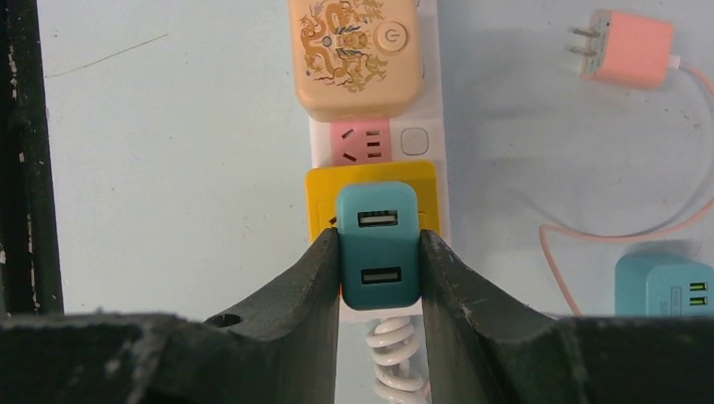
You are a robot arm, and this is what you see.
how far apart point (115, 112) and point (510, 322)
I need it in centimetres. Round it.
=> They're about 27 cm apart.
What distance separates point (510, 322) from the camera? I need it in centimetres. Round it.
=> The depth is 7 cm.
how far away is point (276, 17) from the camera in this shot
I need it in centimetres. Round it.
=> Looks like 27 cm.
What's the range from the camera to point (154, 62)? I need it in centimetres. Round it.
=> The camera is 27 cm from point (154, 62).
